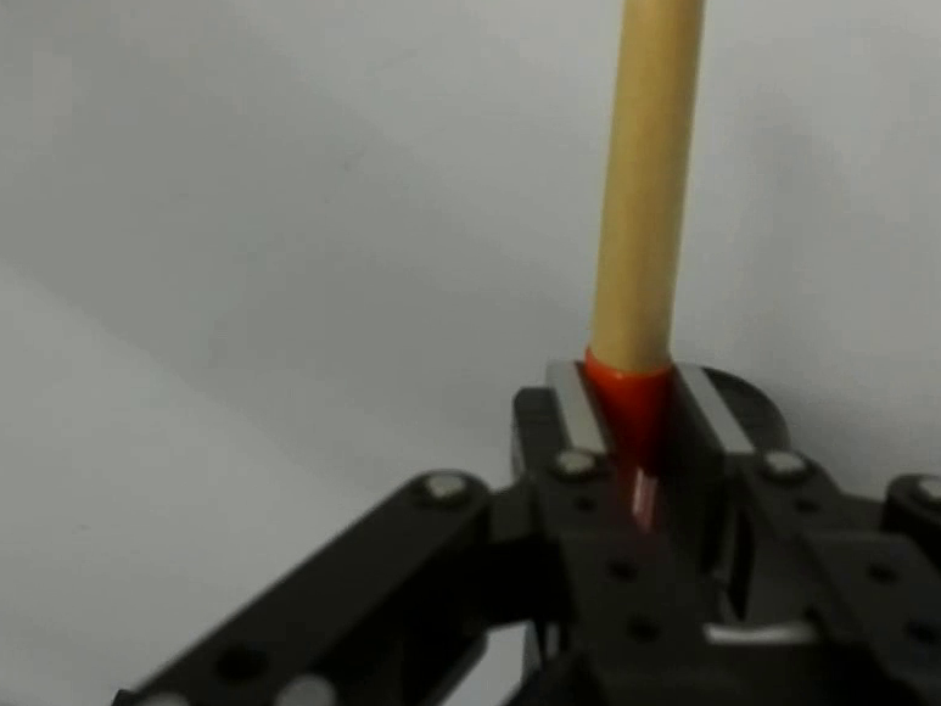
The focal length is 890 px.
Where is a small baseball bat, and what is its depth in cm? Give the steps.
Pixel: (651, 138)
Edge pixels: (603, 194), (683, 202)
Size in pixels = sqrt((683 - 603)^2 + (202 - 194)^2) = 80 px
Physical size ≈ 1.3 cm
Distance = focal length * physical size / size in pixels = 890 * 1.3 / 80 = 14.5 cm
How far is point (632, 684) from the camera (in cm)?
8.0
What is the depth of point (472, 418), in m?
0.310
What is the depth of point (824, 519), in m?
0.115
